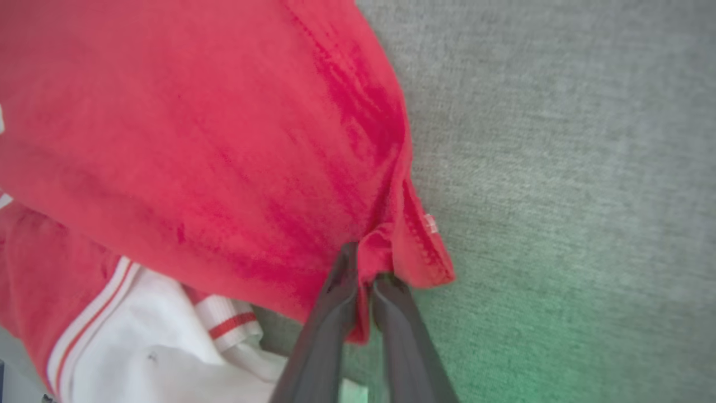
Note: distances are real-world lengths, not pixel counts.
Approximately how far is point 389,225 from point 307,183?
29 mm

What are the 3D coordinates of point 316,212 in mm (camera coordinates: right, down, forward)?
(-13, 4, 89)

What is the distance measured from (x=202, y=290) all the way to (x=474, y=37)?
0.374 ft

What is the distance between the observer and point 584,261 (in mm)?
75

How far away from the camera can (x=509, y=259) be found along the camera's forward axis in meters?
0.08

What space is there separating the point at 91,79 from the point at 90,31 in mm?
20

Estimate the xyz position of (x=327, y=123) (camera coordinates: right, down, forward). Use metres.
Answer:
(-0.009, -0.024, 0.086)

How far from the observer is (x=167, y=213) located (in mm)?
97

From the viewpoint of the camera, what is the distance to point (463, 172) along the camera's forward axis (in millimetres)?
80

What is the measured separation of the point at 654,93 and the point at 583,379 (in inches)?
3.22

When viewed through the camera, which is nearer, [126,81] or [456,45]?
[456,45]

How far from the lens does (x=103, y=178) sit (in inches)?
3.99

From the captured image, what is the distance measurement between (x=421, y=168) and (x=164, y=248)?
0.09 meters

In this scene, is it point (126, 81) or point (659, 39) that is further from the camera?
point (126, 81)

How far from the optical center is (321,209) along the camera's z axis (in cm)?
8.9

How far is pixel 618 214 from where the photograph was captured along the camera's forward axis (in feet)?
0.24

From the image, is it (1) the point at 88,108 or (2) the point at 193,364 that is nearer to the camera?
(2) the point at 193,364

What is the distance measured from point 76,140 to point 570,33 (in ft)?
0.57

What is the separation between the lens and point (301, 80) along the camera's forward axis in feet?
0.28

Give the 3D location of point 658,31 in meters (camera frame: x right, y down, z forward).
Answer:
(0.079, -0.045, 0.067)

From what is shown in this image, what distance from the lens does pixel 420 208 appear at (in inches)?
3.13
